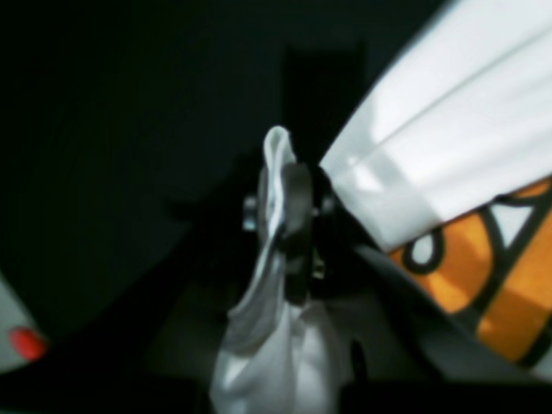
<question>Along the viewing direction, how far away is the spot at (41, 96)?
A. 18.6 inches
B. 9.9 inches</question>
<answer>B</answer>
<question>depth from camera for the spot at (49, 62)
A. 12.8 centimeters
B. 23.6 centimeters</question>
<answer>B</answer>
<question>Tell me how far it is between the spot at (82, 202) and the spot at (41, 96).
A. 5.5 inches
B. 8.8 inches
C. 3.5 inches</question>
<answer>C</answer>
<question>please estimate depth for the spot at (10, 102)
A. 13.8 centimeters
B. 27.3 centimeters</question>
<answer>B</answer>
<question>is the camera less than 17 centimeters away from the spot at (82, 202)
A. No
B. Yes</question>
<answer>A</answer>
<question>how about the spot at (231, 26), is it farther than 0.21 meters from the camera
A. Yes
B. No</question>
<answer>B</answer>
